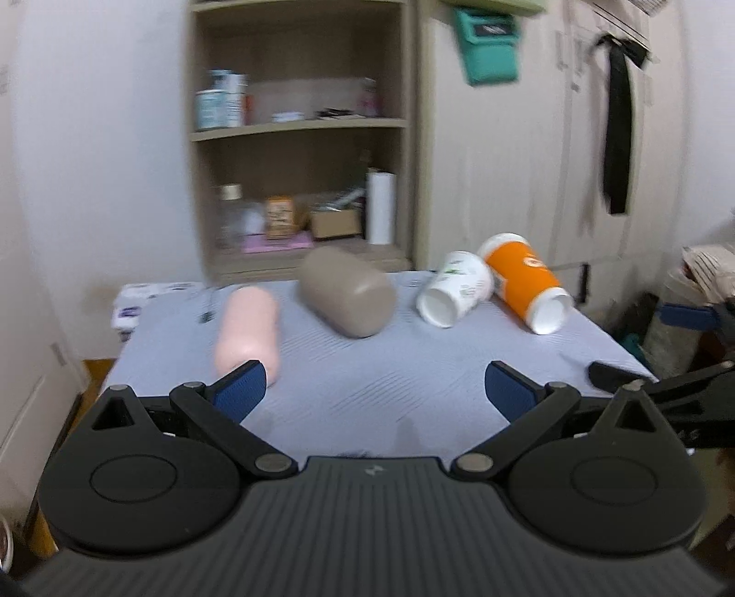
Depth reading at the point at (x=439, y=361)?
~34.0 cm.
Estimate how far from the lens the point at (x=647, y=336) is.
~86.0 cm.
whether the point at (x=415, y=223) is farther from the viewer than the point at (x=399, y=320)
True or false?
True.
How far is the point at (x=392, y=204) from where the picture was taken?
~84.6 cm.
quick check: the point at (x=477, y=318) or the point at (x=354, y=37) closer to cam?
The point at (x=477, y=318).
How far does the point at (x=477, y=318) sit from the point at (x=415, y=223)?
~42.9 cm.
